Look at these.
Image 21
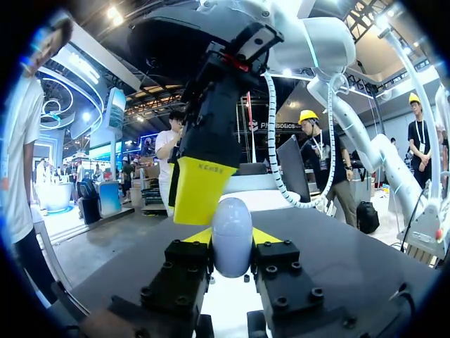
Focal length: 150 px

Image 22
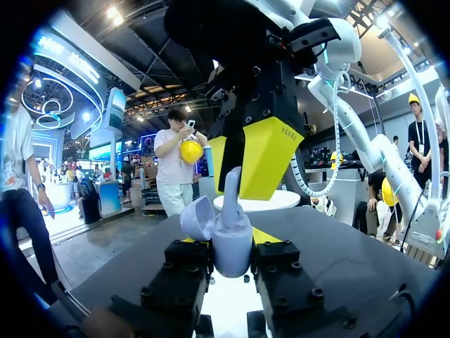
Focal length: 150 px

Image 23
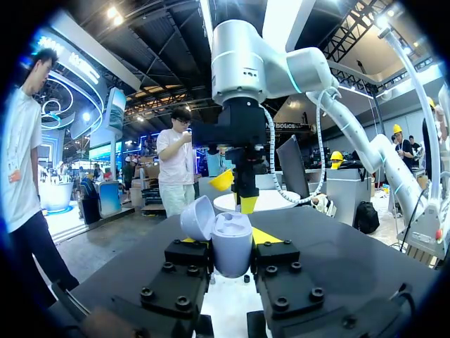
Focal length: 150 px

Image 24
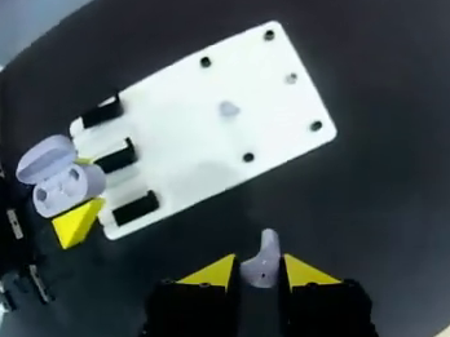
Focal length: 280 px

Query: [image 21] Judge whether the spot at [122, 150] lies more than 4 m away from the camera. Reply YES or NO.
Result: YES
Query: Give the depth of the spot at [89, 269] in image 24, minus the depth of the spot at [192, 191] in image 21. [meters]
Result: 0.24 m
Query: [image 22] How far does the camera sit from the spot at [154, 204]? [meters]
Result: ~3.03 m
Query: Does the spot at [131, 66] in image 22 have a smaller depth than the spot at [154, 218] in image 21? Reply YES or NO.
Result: NO
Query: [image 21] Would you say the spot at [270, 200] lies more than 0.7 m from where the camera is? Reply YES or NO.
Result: YES
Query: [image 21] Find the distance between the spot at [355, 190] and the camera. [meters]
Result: ~1.36 m
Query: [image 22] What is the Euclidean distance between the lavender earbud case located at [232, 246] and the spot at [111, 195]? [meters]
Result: ~3.35 m
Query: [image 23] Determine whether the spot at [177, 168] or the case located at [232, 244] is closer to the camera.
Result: the case located at [232, 244]
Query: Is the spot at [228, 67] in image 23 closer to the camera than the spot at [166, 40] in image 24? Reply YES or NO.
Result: YES
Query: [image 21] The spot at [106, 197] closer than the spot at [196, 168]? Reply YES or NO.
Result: NO
